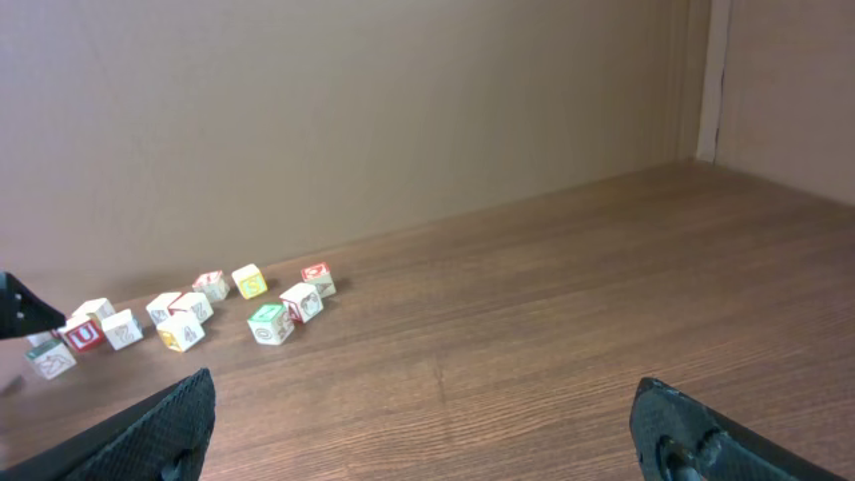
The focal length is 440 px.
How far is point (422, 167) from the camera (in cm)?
60.2
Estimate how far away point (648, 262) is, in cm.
44.0
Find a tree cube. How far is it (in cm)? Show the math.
Location: (301, 298)
Edge pixels: (292, 287), (311, 315)
Span in pixels = √((311 - 292)² + (315 - 287)²) = 34 px
Actual span ≈ 3.7 cm
Depth = focal length · actual span / span in pixels = 440 · 3.7 / 34 = 47.9 cm
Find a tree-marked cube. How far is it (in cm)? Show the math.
Location: (123, 332)
Edge pixels: (114, 314), (129, 344)
Span in pixels = √((129 - 114)² + (344 - 314)²) = 34 px
Actual span ≈ 3.8 cm
Depth = focal length · actual span / span in pixels = 440 · 3.8 / 34 = 49.2 cm
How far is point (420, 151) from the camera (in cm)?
59.1
